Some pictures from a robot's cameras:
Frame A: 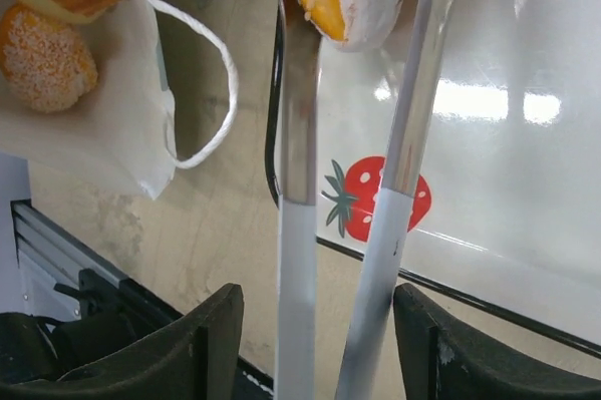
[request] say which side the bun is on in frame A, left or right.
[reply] left
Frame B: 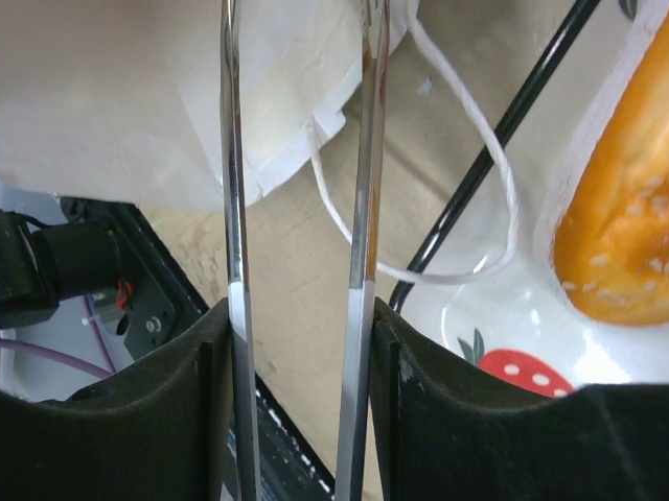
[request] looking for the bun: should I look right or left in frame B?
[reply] right
